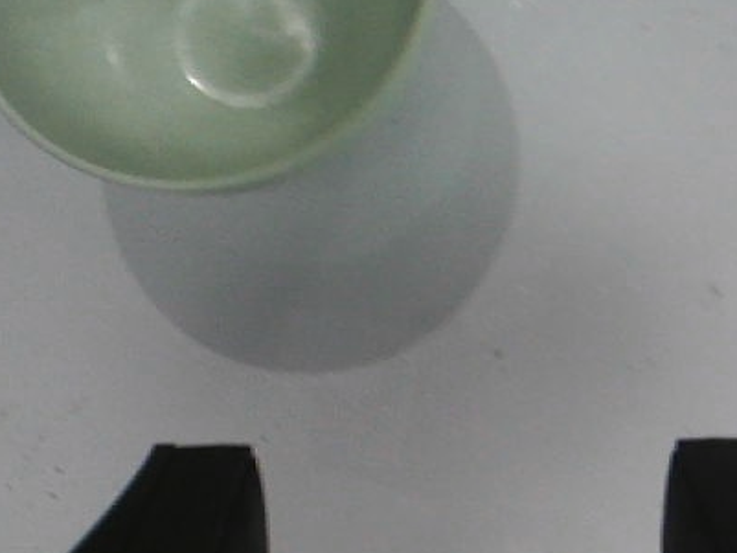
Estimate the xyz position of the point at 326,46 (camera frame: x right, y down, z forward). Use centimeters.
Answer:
(-1.4, -7.7, 30.5)

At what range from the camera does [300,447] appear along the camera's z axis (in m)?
0.285

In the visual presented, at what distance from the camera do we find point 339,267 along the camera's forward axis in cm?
29.2

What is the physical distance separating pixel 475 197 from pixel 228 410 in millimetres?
103

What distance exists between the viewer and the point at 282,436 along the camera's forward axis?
0.287 m

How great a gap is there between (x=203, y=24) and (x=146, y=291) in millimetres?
93

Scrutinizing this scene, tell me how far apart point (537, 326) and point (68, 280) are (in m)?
0.153

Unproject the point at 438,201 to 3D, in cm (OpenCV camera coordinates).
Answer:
(2.3, -2.4, 29.1)

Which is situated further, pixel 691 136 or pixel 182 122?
pixel 182 122

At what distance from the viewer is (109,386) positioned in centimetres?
29.9

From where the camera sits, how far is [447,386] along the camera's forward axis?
0.921ft

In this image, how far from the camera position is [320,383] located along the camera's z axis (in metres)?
0.287

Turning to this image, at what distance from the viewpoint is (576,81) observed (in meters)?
0.290

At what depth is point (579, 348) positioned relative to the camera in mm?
275

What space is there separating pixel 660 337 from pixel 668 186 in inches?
1.89

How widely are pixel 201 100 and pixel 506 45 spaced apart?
0.340 ft

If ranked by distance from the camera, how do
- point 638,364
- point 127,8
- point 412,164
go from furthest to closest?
1. point 127,8
2. point 412,164
3. point 638,364

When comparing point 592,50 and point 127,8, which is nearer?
point 592,50

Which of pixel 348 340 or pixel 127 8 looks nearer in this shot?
pixel 348 340

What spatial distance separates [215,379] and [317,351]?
1.31 inches

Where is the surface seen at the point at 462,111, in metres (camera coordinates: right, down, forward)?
(0.031, -0.054, 0.294)

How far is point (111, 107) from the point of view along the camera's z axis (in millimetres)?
305

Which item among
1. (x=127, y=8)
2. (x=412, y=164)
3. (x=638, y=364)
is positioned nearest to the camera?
(x=638, y=364)
